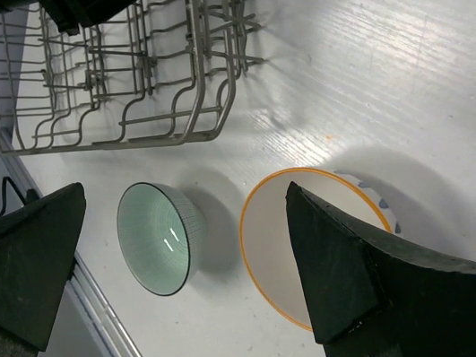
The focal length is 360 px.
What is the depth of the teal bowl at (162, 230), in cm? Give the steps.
Real size ≈ 11.0 cm
Edge pixels: (161, 185), (161, 295)
Size in pixels = 295 − 185 = 110 px
Distance = focal length × real size / size in pixels = 360 × 11.0 / 110 = 36.0 cm
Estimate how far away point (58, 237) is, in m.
0.123
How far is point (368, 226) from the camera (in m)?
0.096
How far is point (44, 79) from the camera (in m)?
0.599
